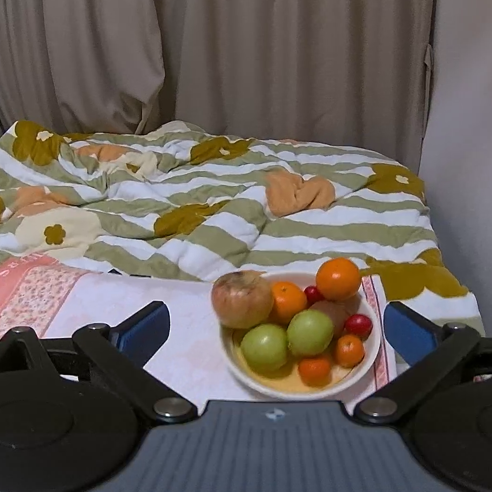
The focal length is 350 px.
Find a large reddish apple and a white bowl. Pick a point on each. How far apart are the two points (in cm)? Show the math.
Large reddish apple: pixel (242, 298), depth: about 37.7 cm
White bowl: pixel (369, 356), depth: about 37.7 cm
Difference across the image: about 16.2 cm
Depth difference = 37.7 - 37.7 = 0.0 cm
Straight-line distance = sqrt(difference across the image^2 + depth difference^2) = sqrt(16.2^2 + 0.0^2) = 16.2 cm
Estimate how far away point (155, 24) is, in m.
1.177
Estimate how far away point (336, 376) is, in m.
0.381
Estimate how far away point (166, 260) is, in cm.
76.0
